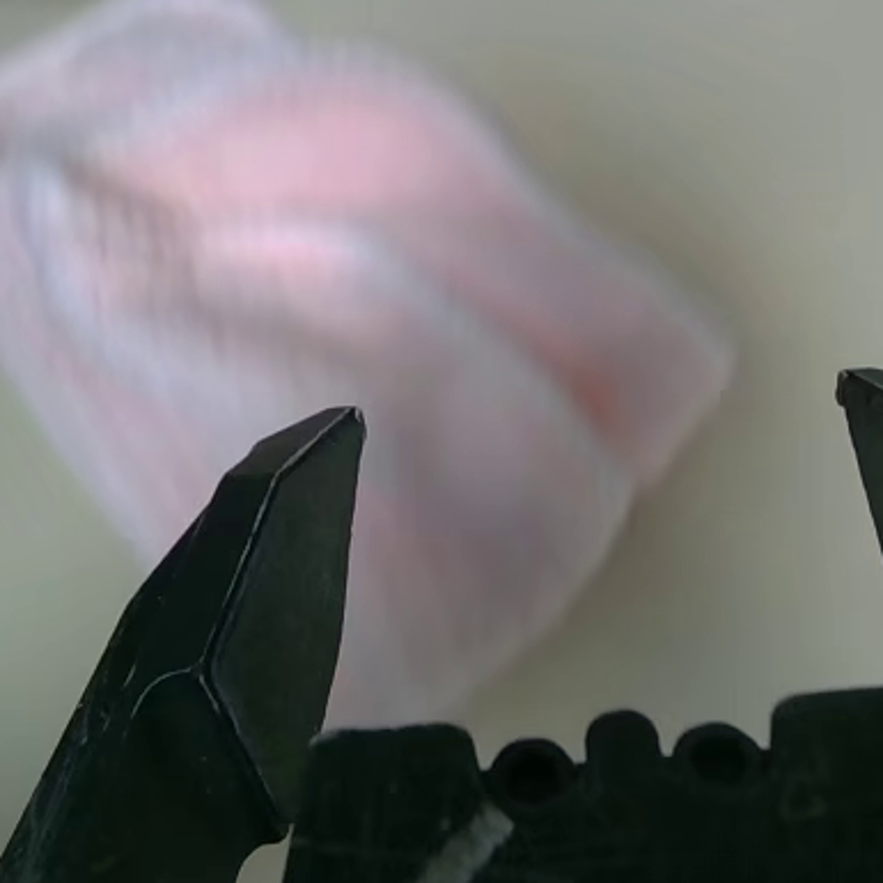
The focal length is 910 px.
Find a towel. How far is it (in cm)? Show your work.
Location: (317, 239)
Opposite edges: (103, 508), (464, 101)
Size in pixels = sqrt((464 - 103)^2 + (508 - 101)^2) = 544 px
Real size: about 16.2 cm
Distance = focal length * real size / size in pixels = 910 * 16.2 / 544 = 27.1 cm
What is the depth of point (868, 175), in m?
0.257
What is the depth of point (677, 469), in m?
0.232
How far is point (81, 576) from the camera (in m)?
0.244
